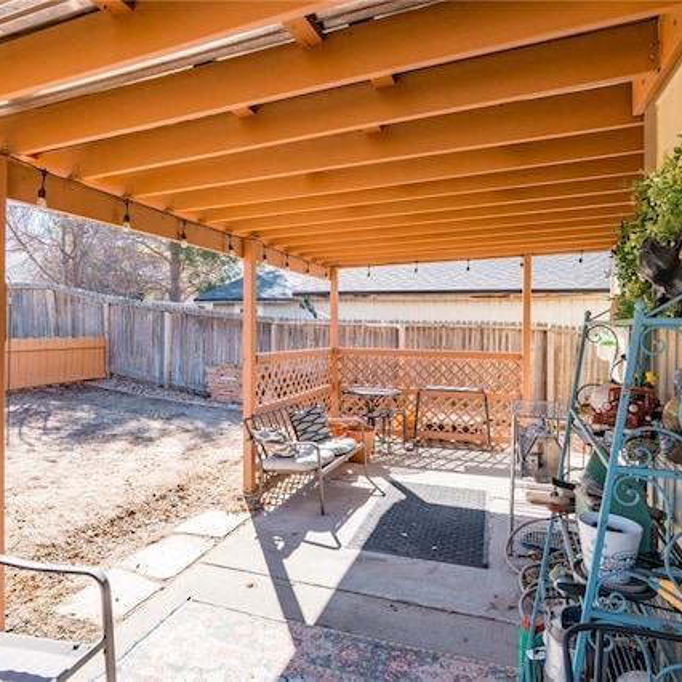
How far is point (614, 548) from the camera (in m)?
1.51
